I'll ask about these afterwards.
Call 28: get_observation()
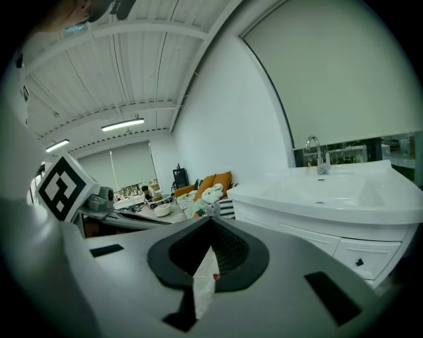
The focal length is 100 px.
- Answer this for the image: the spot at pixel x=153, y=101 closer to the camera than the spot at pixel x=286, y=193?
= No
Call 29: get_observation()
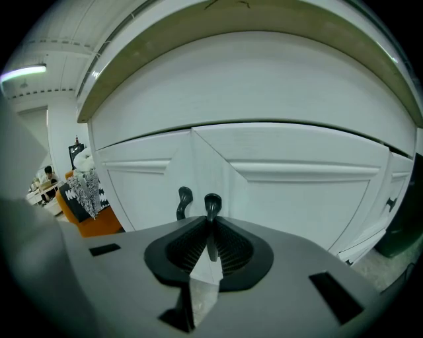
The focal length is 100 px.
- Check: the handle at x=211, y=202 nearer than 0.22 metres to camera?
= Yes
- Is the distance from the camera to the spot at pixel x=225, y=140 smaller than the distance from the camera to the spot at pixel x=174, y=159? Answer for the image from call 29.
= Yes
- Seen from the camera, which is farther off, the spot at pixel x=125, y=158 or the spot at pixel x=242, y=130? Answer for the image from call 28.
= spot at pixel x=125, y=158
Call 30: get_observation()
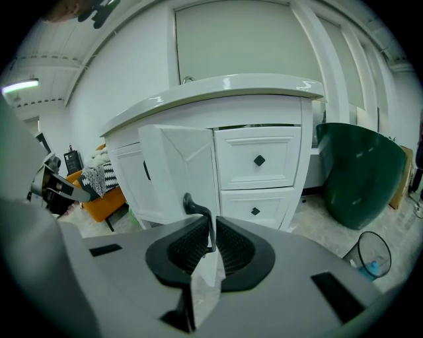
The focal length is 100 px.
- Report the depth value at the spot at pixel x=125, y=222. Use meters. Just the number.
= 0.72
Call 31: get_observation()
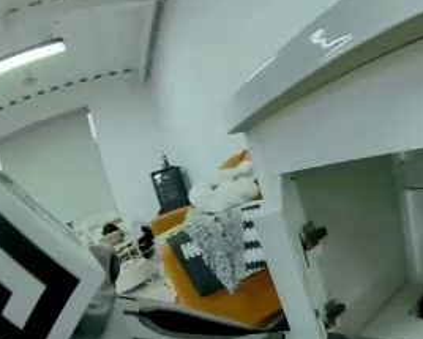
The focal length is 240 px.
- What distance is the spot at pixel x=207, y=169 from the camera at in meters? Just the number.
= 2.36
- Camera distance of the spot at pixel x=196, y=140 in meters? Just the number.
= 2.43
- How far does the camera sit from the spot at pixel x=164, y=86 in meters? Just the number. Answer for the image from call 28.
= 1.76
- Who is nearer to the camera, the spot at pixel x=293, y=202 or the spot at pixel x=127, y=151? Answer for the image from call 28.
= spot at pixel x=293, y=202
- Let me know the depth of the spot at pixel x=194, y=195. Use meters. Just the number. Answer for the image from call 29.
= 0.11
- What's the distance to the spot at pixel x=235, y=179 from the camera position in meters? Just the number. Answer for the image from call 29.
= 0.09
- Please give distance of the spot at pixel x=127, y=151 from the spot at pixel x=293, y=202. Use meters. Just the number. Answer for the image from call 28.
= 4.84
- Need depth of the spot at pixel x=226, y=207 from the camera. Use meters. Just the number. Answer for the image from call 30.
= 0.40
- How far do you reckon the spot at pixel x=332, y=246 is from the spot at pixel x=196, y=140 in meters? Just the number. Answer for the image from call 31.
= 2.10
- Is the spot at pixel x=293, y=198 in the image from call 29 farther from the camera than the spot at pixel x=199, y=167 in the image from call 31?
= No
